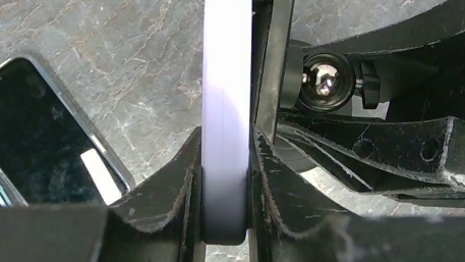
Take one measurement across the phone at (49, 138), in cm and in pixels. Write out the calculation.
True size ≈ 7.2 cm
Edges: (4, 176), (76, 117)
Apparent size = √((76 - 4)² + (176 - 117)²) = 93 px
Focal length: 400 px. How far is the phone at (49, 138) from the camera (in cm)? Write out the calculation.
Depth = focal length · true size / apparent size = 400 · 7.2 / 93 = 31.0 cm
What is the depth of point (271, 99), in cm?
15.3
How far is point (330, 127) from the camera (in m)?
0.184
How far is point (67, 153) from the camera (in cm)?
31.8
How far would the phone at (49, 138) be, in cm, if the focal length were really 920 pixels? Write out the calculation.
Depth = focal length · true size / apparent size = 920 · 7.2 / 93 = 71.2 cm
